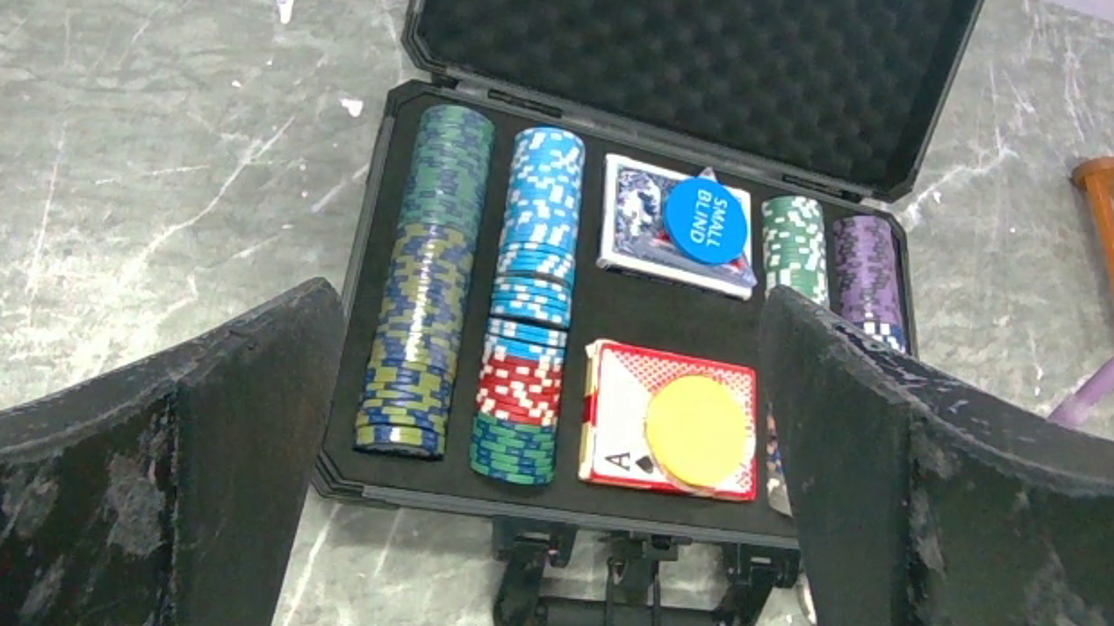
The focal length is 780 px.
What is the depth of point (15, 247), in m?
0.358
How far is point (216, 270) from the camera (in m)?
0.387
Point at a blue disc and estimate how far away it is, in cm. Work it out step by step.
Position in the image: (708, 223)
Edge pixels: (706, 178), (706, 263)
Size in the image = 263 − 178 = 85 px
Real size ≈ 4.8 cm
Distance from the camera = focal length × real size / size in the image = 780 × 4.8 / 85 = 44.0 cm
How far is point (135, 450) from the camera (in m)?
0.080
